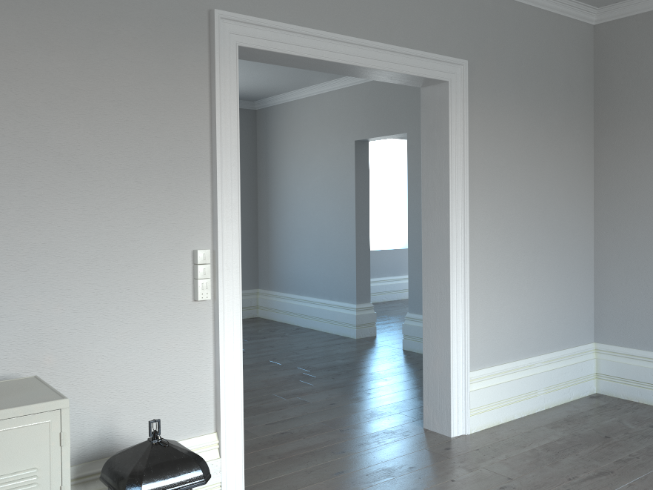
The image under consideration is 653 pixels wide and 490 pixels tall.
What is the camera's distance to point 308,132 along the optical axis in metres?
7.50

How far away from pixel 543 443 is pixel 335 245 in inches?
150

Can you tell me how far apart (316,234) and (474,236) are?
12.0ft

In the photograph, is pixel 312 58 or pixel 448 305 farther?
pixel 448 305

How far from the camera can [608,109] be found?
4614 millimetres

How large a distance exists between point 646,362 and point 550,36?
230 cm

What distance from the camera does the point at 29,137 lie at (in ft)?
7.95

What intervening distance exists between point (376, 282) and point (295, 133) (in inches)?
115

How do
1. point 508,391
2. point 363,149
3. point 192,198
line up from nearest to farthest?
point 192,198 → point 508,391 → point 363,149

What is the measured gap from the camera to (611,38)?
4.57m

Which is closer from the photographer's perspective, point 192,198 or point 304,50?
point 192,198

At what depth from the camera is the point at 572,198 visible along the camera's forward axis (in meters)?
4.57

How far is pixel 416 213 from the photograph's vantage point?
20.3 feet

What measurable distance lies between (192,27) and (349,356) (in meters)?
3.87

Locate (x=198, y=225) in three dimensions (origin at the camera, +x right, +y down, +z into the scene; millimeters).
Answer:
(-552, -84, 2846)

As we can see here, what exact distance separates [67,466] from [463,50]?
9.93 feet

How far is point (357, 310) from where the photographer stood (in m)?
6.93

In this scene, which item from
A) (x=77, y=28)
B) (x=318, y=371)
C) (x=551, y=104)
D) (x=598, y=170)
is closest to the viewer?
(x=77, y=28)

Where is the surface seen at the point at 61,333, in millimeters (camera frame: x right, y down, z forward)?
(-1005, 334, 2518)

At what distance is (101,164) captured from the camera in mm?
2585

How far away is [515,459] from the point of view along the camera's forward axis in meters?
3.49

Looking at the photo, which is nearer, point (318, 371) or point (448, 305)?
point (448, 305)

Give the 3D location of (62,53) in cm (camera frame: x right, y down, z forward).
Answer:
(-100, -73, 248)
